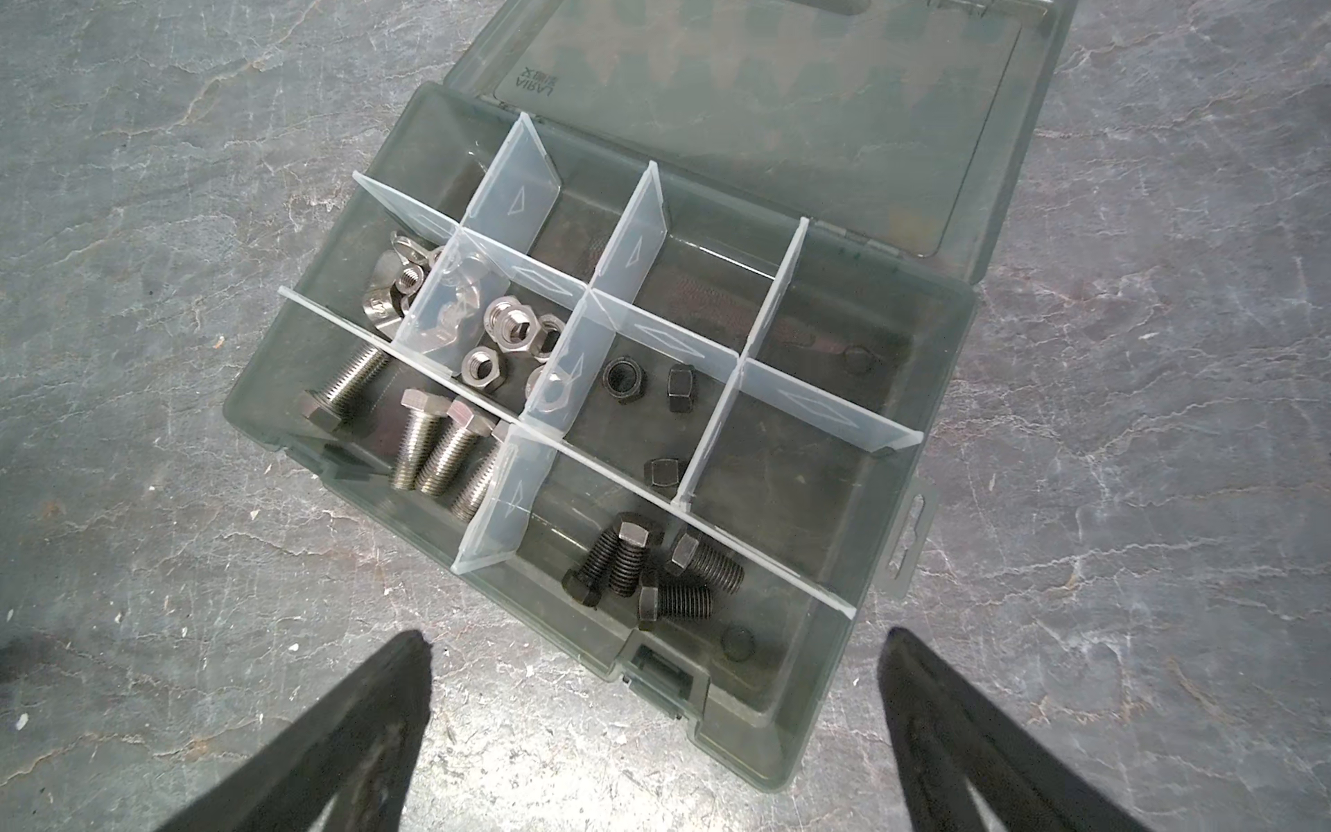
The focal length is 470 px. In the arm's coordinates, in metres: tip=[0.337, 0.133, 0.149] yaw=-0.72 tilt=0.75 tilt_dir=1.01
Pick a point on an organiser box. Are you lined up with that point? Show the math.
Organiser box: at (750, 736)
Where the gripper would land if it went straight down: (691, 595)
Gap right in the picture ≈ 0.024 m
Gap up in the picture ≈ -0.051 m
Picture right, in the arm's axes = (cos(yaw), sin(yaw)) = (cos(-0.72), sin(-0.72)) = (0.752, -0.659)
Picture up, in the arm's axes = (-sin(yaw), cos(yaw)) = (0.659, 0.752)
Move = gap right × picture right + gap up × picture up = 0.024 × (0.752, -0.659) + (-0.051) × (0.659, 0.752) = (-0.016, -0.054) m
New position = tip + move = (0.337, 0.133) + (-0.016, -0.054) = (0.321, 0.079) m
Distance to move = √((-0.016)² + (-0.054)²) = 0.056 m
Lined up (within 0.02 m)? 0.056 ≥ 0.02, so no
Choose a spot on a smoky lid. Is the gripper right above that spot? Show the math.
Smoky lid: at (792, 109)
Where the gripper would land if it went straight down: (691, 595)
Gap right in the picture ≈ 0.066 m
Gap up in the picture ≈ 0.248 m
Picture right, in the arm's axes = (cos(yaw), sin(yaw)) = (cos(-0.72), sin(-0.72)) = (0.752, -0.659)
Picture up, in the arm's axes = (-sin(yaw), cos(yaw)) = (0.659, 0.752)
Move = gap right × picture right + gap up × picture up = 0.066 × (0.752, -0.659) + 0.248 × (0.659, 0.752) = (0.213, 0.143) m
New position = tip + move = (0.337, 0.133) + (0.213, 0.143) = (0.550, 0.276) m
Distance to move = √(0.213² + 0.143²) = 0.257 m
Lined up (within 0.02 m)? 0.257 ≥ 0.02, so no
